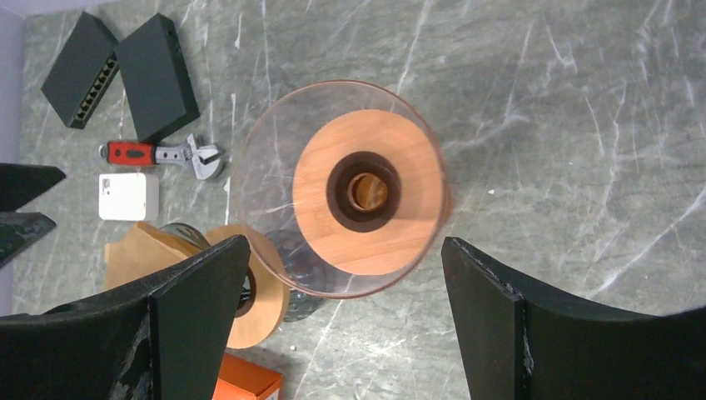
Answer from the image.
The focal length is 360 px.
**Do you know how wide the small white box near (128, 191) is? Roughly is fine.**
Looks like 7 cm.

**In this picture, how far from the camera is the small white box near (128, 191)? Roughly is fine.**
Roughly 53 cm.

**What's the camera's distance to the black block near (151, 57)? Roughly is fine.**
51 cm or so.

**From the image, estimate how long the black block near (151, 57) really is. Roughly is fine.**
I make the black block near (151, 57) about 16 cm.

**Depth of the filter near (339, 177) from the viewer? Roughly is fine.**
Depth: 27 cm.

